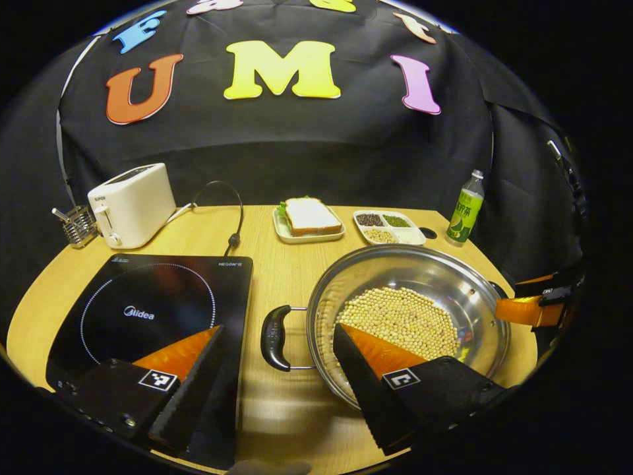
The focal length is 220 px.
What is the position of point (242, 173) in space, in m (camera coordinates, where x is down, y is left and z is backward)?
(-0.214, 0.210, -0.564)

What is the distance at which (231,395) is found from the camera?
0.122 meters

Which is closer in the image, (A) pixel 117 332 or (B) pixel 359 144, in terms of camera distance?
(A) pixel 117 332

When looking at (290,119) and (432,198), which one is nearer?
(290,119)

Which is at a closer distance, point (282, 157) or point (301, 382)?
point (301, 382)

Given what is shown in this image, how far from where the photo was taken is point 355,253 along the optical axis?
0.874 ft

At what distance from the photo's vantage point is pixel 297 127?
0.527 metres

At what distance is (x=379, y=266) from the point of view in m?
0.286

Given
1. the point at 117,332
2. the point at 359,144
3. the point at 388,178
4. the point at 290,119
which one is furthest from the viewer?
the point at 388,178

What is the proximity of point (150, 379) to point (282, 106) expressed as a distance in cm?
65.9

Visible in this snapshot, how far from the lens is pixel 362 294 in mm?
275

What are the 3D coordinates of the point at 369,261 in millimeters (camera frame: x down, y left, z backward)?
(36, -72, -276)

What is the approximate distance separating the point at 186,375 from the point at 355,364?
0.090 m

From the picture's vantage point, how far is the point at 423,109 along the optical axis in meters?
0.517

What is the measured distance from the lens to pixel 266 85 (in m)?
0.439

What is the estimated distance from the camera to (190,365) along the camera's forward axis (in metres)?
0.074

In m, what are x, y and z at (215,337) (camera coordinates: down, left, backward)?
(0.075, 0.063, -0.111)

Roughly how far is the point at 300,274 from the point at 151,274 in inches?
9.06

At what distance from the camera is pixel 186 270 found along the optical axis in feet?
0.790

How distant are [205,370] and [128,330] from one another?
155mm

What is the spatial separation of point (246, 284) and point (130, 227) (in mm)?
293

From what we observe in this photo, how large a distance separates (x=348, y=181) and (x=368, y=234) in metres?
0.293

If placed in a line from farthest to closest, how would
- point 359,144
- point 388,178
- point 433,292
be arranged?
point 388,178 > point 359,144 > point 433,292
